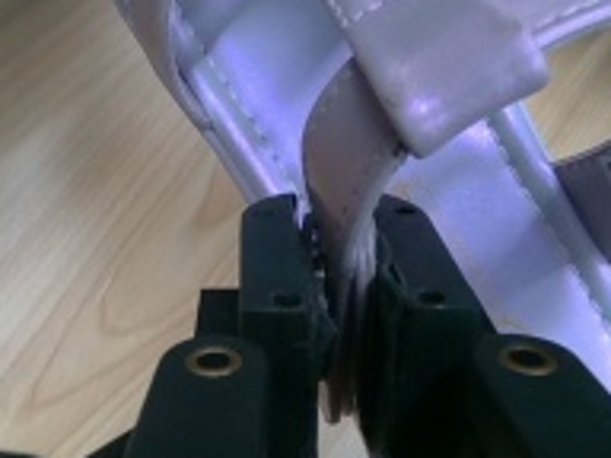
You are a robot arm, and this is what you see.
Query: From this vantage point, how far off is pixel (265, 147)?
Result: 5 inches
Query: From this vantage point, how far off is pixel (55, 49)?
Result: 8 inches
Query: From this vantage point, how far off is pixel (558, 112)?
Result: 11 inches
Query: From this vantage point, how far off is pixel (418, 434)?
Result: 3 inches
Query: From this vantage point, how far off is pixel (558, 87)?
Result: 11 inches
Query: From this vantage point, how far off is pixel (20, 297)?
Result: 7 inches
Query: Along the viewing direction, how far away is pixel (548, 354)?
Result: 3 inches
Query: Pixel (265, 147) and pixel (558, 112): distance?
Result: 7 inches
